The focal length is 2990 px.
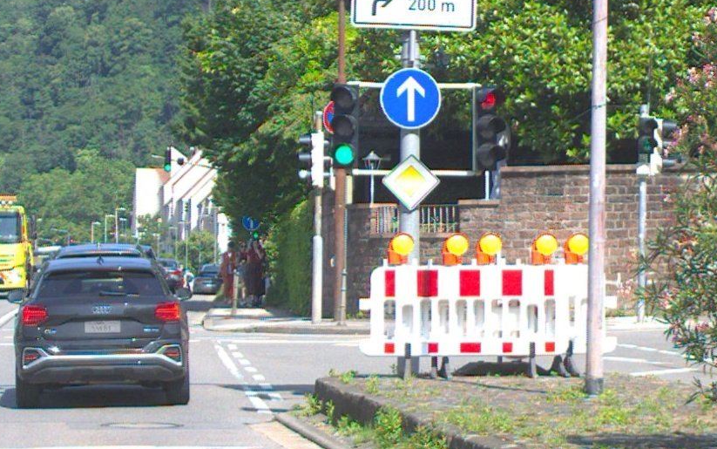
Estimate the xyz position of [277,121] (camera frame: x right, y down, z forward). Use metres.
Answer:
(-1.88, -2.38, 69.64)

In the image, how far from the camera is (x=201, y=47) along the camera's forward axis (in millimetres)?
75873

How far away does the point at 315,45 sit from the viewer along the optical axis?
6584 centimetres

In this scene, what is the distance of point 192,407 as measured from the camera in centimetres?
2899

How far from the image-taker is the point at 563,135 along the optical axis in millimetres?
50817

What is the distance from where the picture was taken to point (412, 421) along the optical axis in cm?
2247

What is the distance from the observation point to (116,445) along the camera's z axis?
77.5 ft

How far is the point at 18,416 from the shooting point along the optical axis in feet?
90.5

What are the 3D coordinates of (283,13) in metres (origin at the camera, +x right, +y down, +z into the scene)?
(-1.72, -4.79, 68.59)

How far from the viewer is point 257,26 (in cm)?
6763

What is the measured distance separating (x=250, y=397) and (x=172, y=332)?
1.15 metres

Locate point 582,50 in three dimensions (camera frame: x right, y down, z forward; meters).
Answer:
(3.71, -2.87, 49.70)

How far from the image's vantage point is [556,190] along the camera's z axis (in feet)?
161
